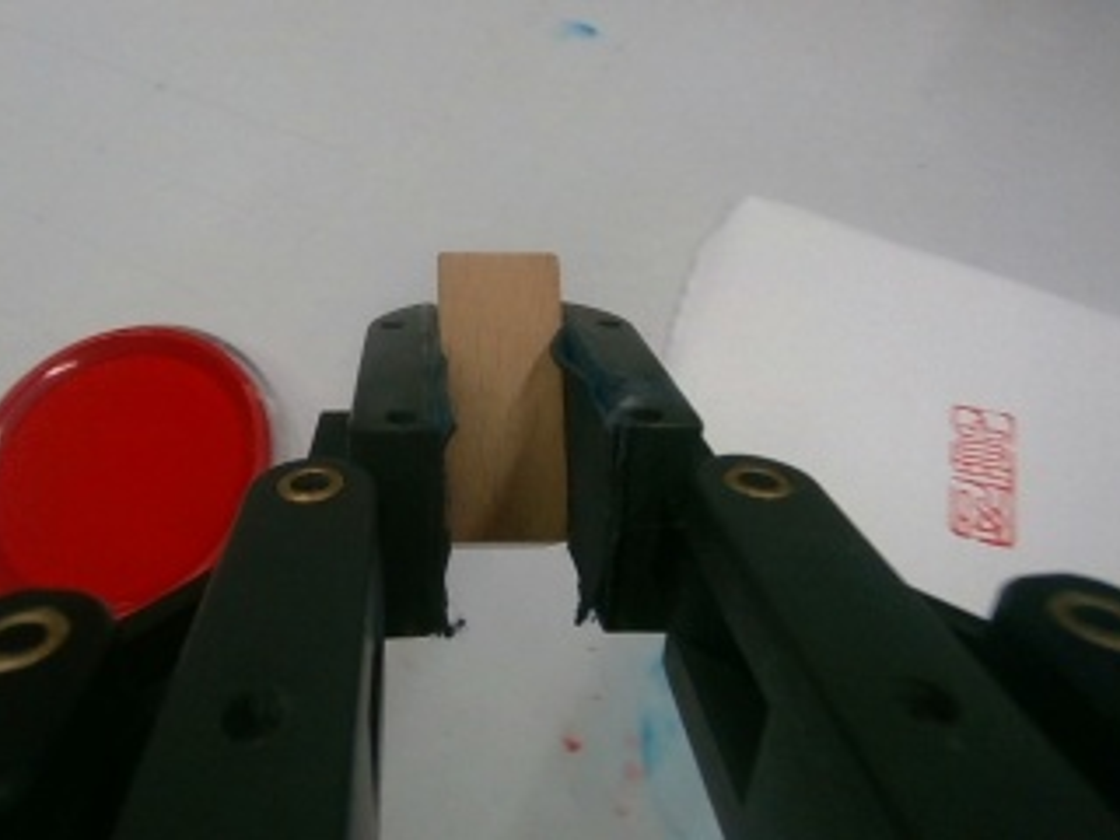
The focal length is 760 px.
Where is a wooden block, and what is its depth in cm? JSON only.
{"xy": [498, 288], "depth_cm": 10.5}
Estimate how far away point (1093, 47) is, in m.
0.215
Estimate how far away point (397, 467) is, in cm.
8.2
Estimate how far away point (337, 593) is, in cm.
6.3
